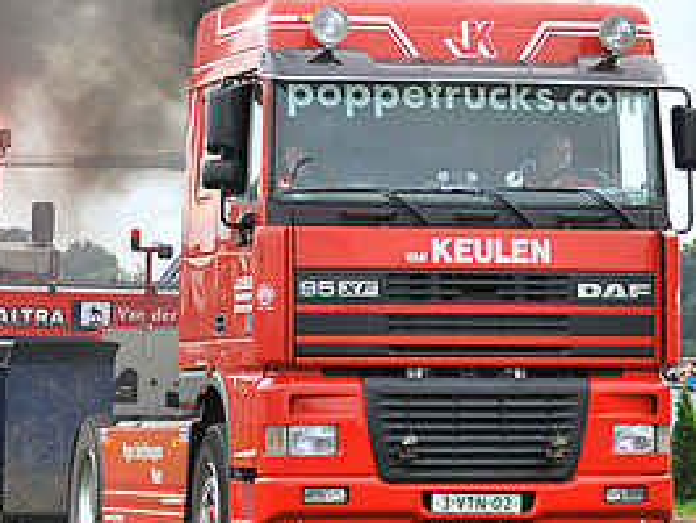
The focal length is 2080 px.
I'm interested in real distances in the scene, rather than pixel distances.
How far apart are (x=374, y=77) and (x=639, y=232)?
67.1 inches

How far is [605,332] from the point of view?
11.4 metres

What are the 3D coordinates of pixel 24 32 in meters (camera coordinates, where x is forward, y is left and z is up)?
(27.25, 4.18, 2.97)

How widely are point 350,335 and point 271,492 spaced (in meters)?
0.95

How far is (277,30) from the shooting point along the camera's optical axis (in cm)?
1181

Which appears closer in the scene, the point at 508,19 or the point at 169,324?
the point at 508,19

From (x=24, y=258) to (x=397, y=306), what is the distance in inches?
429

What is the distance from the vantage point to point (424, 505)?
11.3 m

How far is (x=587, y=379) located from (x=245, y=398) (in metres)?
1.88

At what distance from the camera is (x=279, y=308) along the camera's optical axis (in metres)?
11.2

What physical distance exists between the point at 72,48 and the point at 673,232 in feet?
54.6

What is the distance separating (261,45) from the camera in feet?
39.0

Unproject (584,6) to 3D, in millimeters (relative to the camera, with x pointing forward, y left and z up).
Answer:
(12028, -1375, 1484)

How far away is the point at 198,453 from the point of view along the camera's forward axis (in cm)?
1257

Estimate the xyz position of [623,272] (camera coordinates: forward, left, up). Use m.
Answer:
(11.35, -1.51, -0.06)

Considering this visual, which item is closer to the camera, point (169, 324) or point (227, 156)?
point (227, 156)

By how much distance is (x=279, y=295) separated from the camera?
1120cm

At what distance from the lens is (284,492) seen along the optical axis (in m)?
11.2

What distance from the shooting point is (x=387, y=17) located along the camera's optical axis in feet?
39.0

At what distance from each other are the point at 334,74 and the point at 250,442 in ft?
6.80

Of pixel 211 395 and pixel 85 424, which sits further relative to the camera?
pixel 85 424
